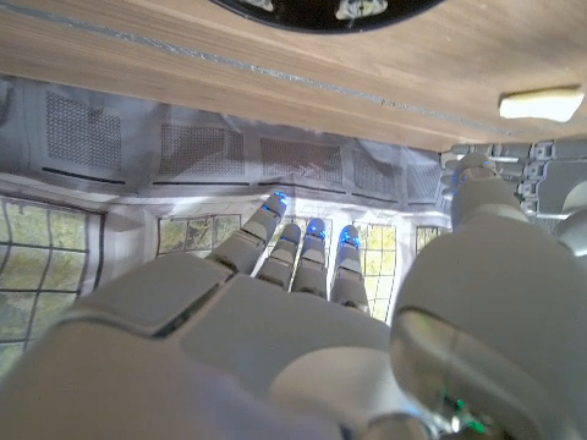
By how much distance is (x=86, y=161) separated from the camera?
60.7 cm

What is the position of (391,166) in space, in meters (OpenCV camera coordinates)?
(0.303, -0.150, 0.793)

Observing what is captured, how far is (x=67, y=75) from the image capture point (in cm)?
52.8

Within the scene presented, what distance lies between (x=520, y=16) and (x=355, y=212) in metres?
0.506

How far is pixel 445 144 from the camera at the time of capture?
2.489ft

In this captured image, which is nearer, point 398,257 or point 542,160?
point 542,160

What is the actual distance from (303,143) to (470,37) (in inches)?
17.61

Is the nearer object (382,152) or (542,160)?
(542,160)

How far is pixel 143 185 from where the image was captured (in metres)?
0.617

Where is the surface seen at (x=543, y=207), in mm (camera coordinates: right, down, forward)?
(298, -15, 280)

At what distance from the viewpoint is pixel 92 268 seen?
0.584 metres

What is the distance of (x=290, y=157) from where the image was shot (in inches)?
26.74

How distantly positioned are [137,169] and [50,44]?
0.755 feet

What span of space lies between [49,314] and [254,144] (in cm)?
47.1

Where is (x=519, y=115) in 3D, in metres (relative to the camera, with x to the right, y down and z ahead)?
(0.398, -0.172, 0.426)

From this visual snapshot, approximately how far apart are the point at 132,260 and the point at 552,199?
2.311ft

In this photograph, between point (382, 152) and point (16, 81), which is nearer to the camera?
point (16, 81)

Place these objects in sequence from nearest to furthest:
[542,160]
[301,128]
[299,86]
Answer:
[542,160] < [299,86] < [301,128]

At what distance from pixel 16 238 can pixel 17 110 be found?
0.208m

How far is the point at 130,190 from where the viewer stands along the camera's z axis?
2.017ft

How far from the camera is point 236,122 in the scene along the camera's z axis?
0.673 meters

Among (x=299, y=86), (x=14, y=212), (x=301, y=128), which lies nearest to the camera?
(x=299, y=86)

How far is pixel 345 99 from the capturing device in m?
0.498
